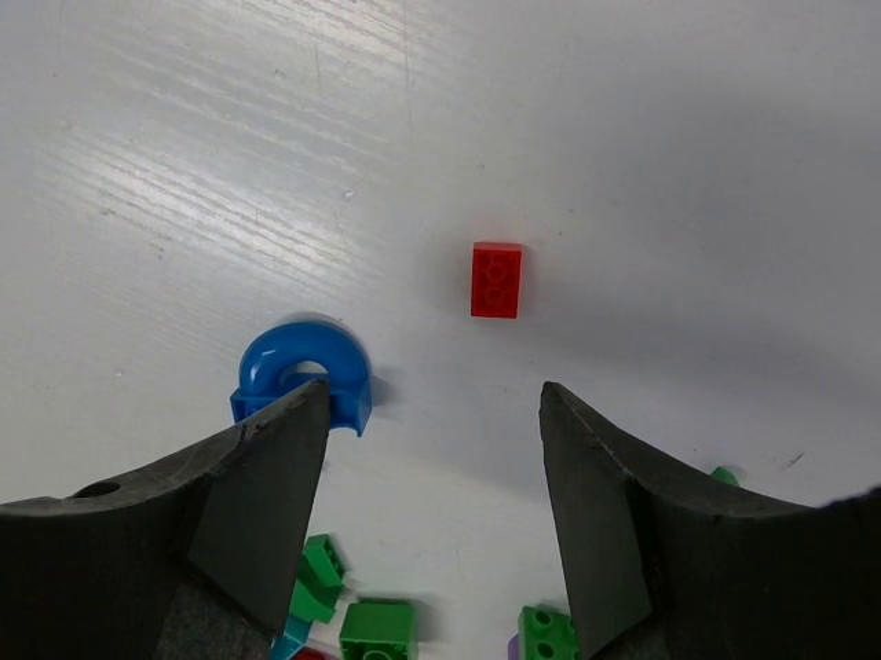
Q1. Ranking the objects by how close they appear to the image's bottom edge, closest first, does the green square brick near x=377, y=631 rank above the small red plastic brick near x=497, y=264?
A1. yes

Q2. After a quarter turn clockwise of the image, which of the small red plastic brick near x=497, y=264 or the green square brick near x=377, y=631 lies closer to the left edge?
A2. the green square brick

